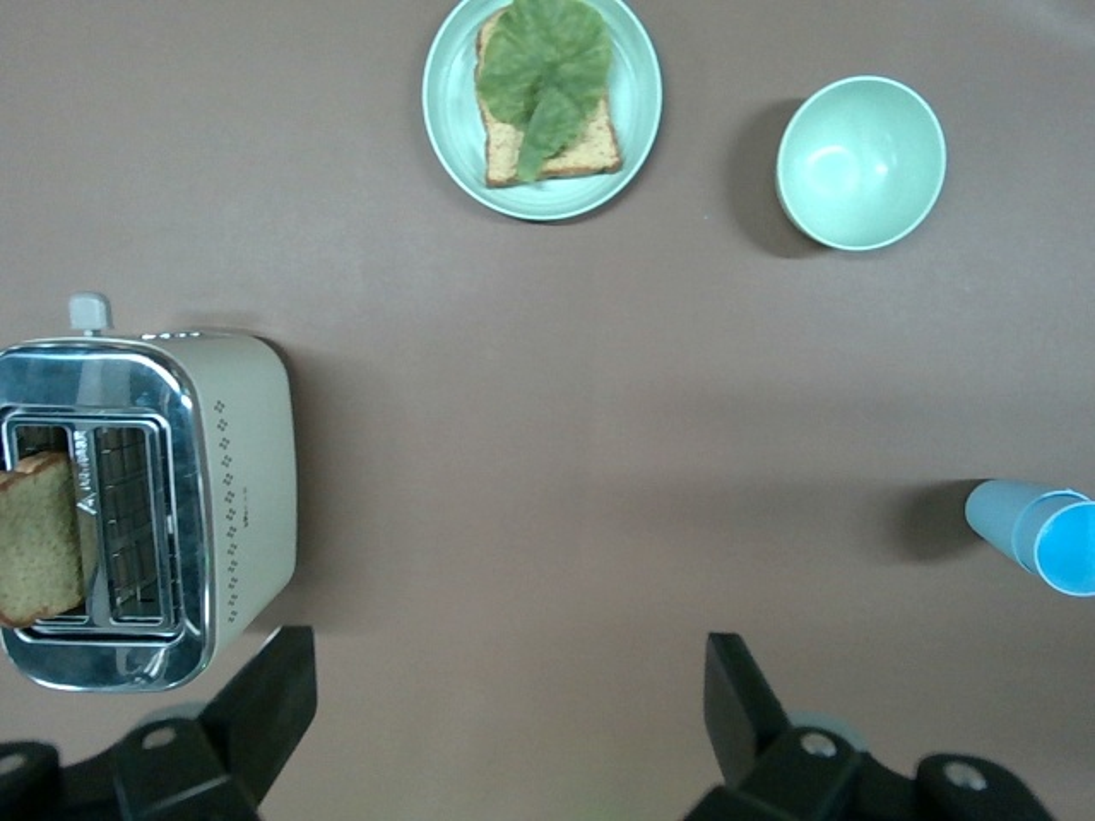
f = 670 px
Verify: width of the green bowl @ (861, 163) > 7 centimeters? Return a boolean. True
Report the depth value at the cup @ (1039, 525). 52.5 centimeters.
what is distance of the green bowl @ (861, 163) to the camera 56.8 centimeters.
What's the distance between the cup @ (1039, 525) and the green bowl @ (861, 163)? 33.3 centimeters.
